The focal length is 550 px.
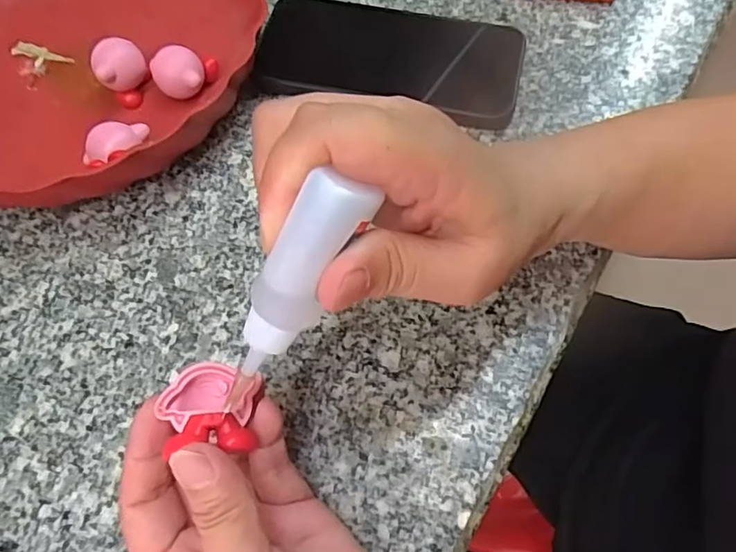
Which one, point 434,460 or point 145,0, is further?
point 145,0

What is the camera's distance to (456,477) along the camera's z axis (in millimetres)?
241

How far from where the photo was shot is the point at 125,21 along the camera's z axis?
1.286 ft

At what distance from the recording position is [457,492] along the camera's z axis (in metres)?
0.239

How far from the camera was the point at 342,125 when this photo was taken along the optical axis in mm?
148

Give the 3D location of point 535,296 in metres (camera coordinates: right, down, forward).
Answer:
(0.084, 0.010, 0.278)

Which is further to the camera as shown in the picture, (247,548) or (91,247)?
(91,247)

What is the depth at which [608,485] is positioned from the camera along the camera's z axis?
0.348m

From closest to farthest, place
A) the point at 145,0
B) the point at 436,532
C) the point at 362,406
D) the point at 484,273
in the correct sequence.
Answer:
the point at 484,273 → the point at 436,532 → the point at 362,406 → the point at 145,0

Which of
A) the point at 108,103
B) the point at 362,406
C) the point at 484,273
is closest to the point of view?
the point at 484,273

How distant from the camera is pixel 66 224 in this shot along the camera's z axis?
306 millimetres

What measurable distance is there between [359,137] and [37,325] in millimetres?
219

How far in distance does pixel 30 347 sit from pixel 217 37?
222 mm

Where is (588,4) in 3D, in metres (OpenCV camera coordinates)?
(0.147, -0.182, 0.370)

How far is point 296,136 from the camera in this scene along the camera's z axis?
14.9 centimetres

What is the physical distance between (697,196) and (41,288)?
0.323m

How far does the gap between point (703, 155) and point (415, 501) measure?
198 mm

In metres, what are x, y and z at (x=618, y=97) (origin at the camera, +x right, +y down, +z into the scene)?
(0.151, -0.108, 0.334)

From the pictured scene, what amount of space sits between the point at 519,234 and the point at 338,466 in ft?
0.431

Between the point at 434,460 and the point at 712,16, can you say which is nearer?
the point at 434,460

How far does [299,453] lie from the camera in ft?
0.813

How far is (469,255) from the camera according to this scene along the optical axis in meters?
0.174

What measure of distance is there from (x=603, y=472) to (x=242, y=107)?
32.7cm
